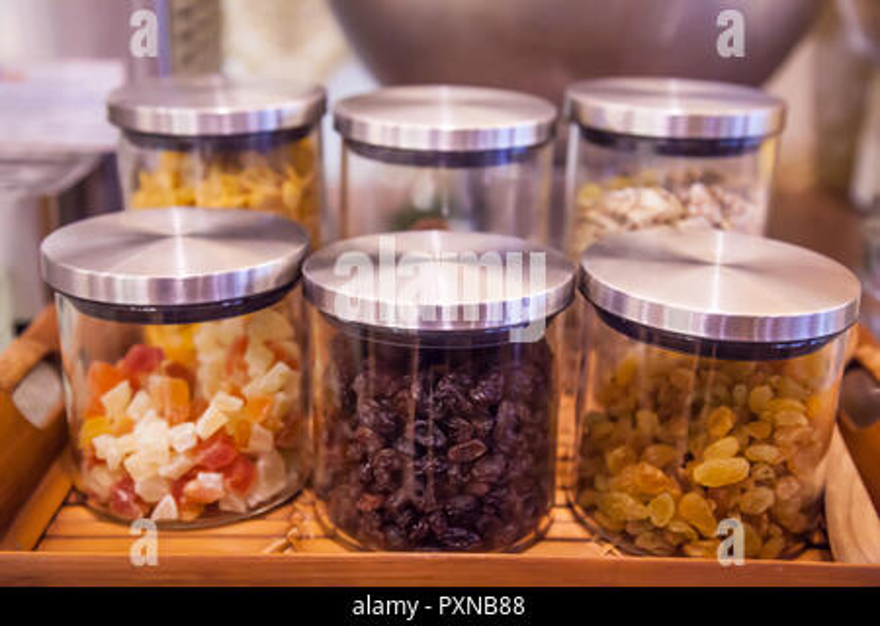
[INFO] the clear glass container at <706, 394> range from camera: 21.2 in.
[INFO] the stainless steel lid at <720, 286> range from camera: 21.3 in.
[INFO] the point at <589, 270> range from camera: 21.9 in.
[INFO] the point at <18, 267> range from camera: 27.5 in.
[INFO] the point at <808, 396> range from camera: 21.5 in.
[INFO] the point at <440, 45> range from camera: 26.2 in.
